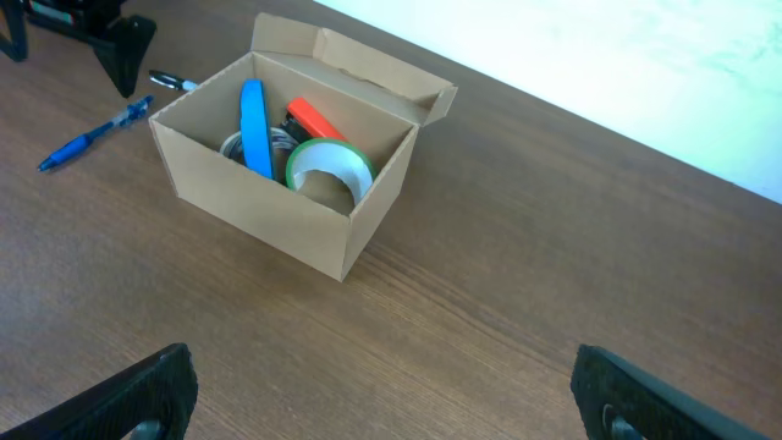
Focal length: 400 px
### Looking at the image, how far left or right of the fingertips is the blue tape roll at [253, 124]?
The TCP must translate sideways to align with the blue tape roll at [253, 124], by 12.6 centimeters left.

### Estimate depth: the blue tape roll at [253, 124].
Looking through the camera, the blue tape roll at [253, 124] is about 36.6 centimeters away.

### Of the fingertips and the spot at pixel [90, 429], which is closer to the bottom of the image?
The spot at pixel [90, 429] is nearer the bottom of the image than the fingertips.

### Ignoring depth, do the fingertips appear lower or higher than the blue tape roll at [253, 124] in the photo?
In the photo, the fingertips appear lower than the blue tape roll at [253, 124].

